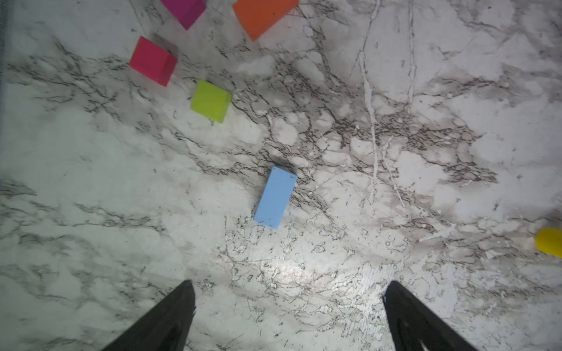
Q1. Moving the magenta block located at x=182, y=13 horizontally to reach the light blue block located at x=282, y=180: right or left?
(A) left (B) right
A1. B

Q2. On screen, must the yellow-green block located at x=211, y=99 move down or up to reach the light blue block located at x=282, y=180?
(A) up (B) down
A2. B

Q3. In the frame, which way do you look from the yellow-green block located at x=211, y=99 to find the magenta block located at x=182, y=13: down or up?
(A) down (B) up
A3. B

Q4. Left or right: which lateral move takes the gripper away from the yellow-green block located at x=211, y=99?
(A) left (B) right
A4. B

